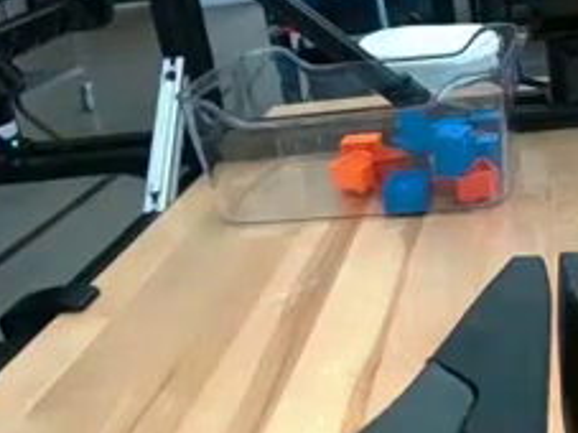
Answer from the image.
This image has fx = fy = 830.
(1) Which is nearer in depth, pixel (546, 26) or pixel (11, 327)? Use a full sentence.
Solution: Pixel (546, 26) and pixel (11, 327) differ in depth, and the closer of them is pixel (11, 327).
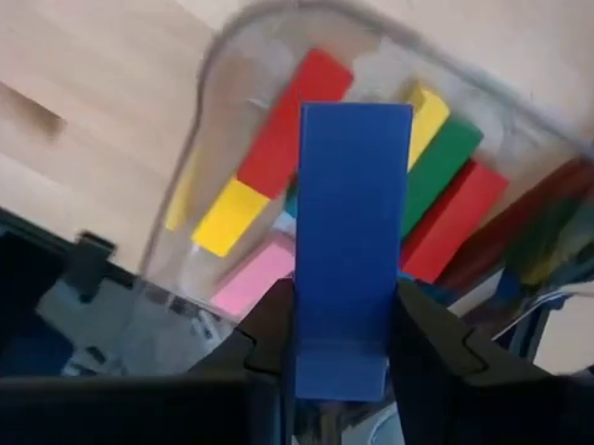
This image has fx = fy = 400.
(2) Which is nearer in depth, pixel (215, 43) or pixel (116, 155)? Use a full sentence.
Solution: Pixel (215, 43) and pixel (116, 155) differ in depth, and the closer of them is pixel (215, 43).
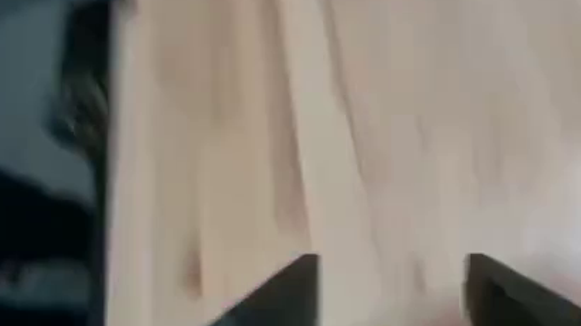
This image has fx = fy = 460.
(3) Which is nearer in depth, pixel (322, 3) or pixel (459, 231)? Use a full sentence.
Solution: Pixel (322, 3) and pixel (459, 231) differ in depth, and the closer of them is pixel (459, 231).
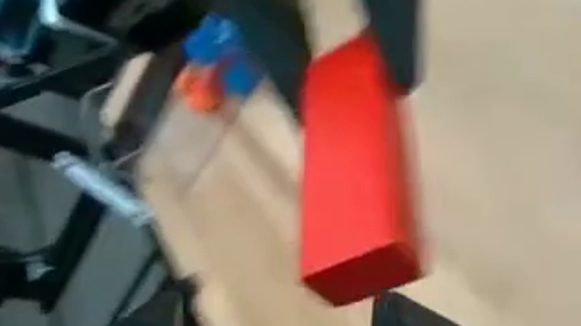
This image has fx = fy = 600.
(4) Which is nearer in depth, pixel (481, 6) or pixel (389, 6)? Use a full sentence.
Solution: Pixel (481, 6) and pixel (389, 6) differ in depth, and the closer of them is pixel (389, 6).
